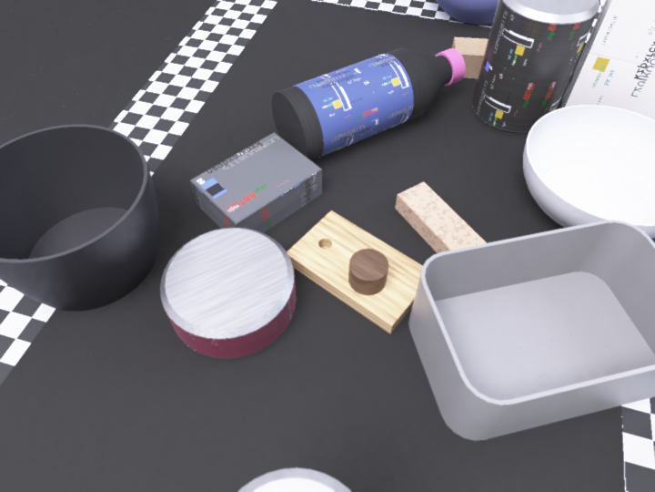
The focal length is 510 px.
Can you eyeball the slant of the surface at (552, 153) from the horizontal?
48 deg
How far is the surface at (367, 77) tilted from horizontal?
17 deg
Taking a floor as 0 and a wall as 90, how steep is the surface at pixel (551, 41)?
90 deg
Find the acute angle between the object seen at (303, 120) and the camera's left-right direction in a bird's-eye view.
31 deg
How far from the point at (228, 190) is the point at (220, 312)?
4.2 inches
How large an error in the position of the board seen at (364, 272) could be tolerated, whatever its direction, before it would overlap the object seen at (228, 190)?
1.0 inches
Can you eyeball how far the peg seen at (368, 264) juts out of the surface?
0.7 inches
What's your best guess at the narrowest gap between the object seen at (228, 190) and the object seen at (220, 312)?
0.2 inches
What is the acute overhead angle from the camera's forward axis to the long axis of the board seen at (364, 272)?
51 deg
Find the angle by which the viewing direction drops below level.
52 deg
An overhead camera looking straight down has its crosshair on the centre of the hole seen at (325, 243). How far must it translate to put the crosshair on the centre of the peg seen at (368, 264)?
1.7 inches
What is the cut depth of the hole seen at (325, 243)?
0.4 inches
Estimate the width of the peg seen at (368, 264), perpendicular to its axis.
1.0 inches
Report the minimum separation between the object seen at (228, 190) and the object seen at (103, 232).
1.2 inches
